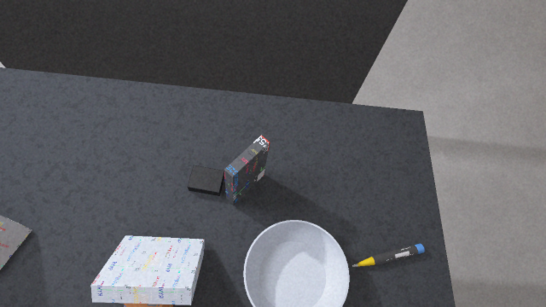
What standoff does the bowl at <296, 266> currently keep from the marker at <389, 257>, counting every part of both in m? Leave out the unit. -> 0.029
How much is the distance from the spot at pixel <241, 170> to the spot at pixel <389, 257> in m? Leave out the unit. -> 0.271
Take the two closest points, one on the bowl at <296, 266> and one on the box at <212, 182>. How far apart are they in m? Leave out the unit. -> 0.096
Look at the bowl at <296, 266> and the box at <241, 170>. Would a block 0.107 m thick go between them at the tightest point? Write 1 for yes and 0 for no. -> 0
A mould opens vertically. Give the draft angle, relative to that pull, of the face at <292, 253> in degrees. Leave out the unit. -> 90
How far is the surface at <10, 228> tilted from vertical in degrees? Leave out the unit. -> 31
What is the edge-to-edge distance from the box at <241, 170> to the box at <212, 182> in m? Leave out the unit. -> 0.012
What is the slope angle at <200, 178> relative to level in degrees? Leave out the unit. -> 0
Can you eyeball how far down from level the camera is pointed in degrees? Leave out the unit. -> 64
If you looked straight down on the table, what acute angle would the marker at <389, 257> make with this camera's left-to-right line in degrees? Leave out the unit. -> 14
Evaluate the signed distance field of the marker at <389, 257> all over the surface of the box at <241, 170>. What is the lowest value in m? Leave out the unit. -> 0.197
